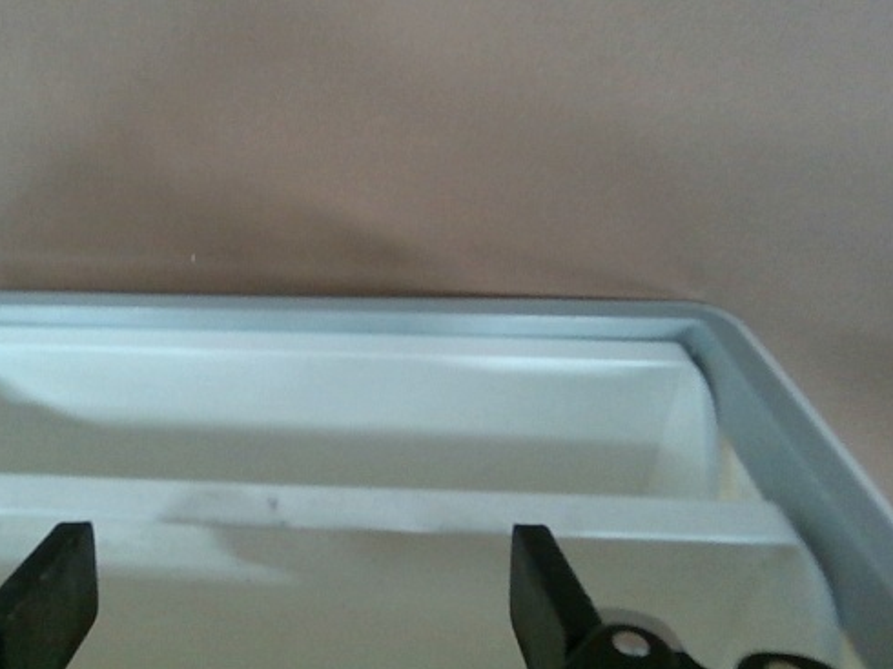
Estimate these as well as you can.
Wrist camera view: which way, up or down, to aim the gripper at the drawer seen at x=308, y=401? Up.
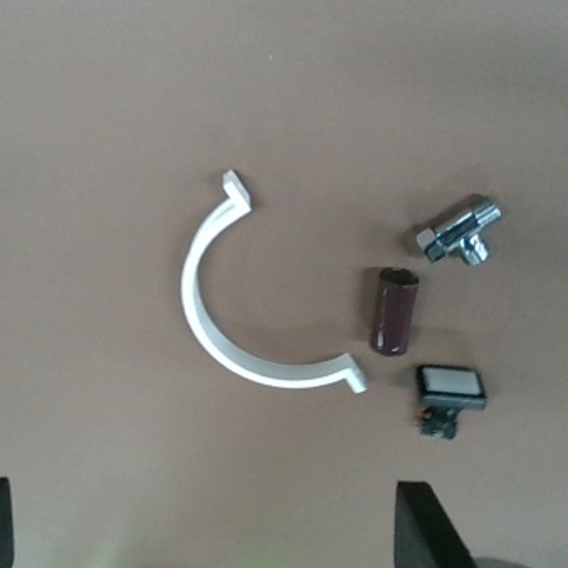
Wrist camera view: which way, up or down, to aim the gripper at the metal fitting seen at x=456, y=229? Up.
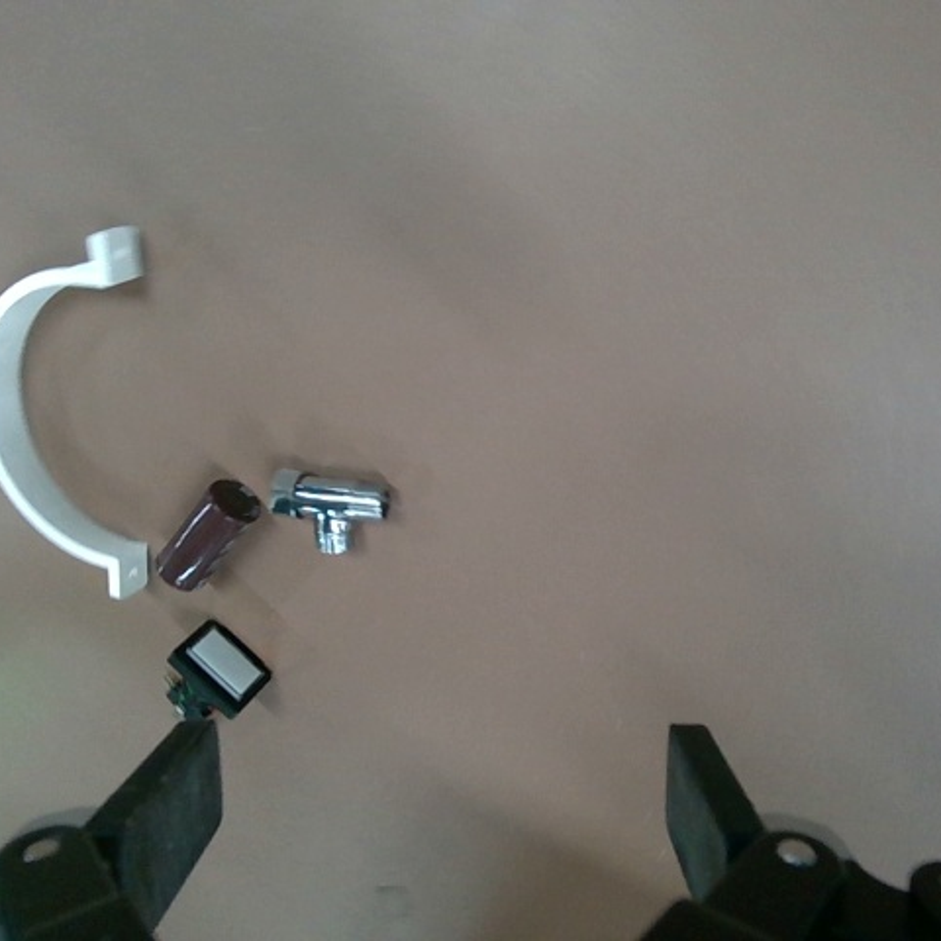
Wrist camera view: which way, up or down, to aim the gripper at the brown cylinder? Up.
